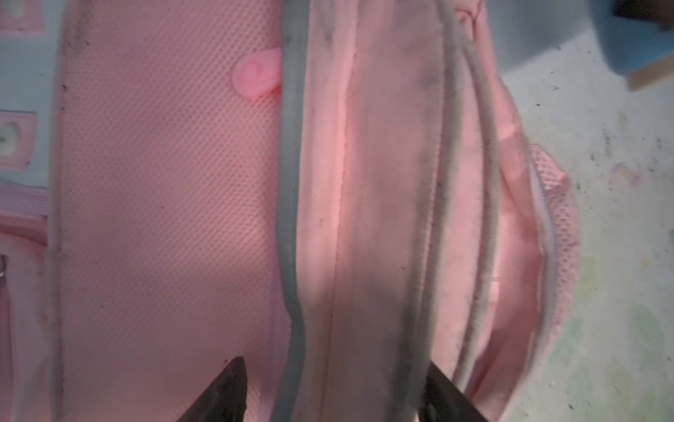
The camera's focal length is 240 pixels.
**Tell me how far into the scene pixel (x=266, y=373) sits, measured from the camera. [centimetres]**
That's 10.1 centimetres.

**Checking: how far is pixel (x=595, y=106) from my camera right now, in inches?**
7.8 inches or so.

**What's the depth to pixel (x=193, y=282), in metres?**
0.099 metres or so.

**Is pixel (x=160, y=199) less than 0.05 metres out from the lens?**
no

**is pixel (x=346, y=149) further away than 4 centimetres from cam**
yes

